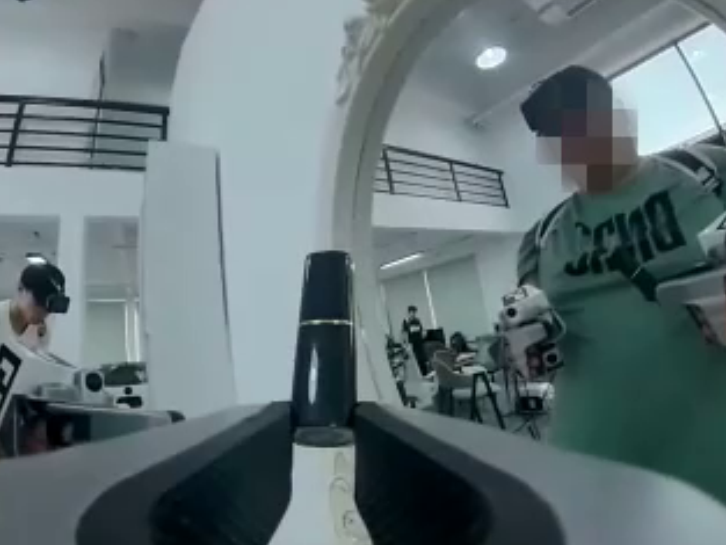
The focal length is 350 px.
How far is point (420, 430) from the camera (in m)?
0.084
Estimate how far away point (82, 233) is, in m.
2.705
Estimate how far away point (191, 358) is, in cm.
97.7
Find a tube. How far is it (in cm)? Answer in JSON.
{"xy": [321, 332], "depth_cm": 11.9}
